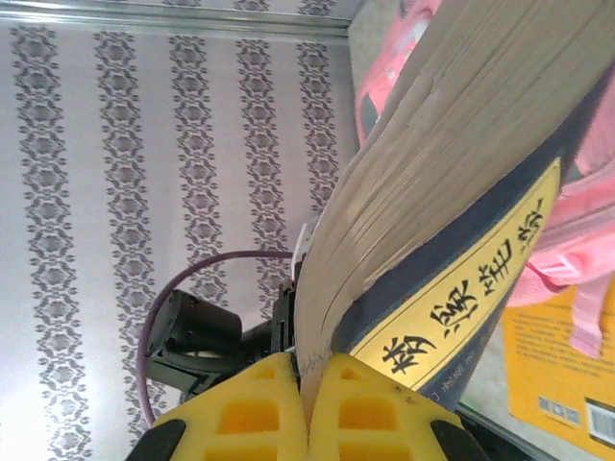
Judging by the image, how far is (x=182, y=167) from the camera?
75.2 centimetres

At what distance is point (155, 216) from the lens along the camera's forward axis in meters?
0.734

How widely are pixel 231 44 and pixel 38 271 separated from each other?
0.578m

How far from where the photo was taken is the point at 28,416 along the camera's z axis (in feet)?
2.164

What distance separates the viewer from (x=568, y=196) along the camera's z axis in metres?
0.253

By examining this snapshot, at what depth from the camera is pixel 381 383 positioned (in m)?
0.075

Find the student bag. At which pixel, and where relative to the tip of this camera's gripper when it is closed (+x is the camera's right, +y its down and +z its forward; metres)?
(577, 226), offset (0.190, -0.041, 0.171)

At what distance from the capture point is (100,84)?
0.714 meters

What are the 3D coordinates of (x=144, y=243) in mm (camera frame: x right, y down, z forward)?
(-314, 17, 726)

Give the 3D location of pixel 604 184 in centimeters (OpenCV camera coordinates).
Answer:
(18.4, -3.1, 23.2)

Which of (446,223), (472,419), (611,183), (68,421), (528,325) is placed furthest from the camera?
(68,421)

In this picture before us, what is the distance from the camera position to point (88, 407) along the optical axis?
686 millimetres

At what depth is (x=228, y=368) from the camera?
293 mm

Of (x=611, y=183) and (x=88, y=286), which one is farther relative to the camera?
(x=88, y=286)

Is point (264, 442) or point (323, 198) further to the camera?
point (323, 198)

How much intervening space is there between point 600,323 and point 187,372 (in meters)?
0.355

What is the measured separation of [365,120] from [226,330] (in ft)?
1.155

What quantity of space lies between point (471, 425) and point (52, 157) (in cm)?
82.3
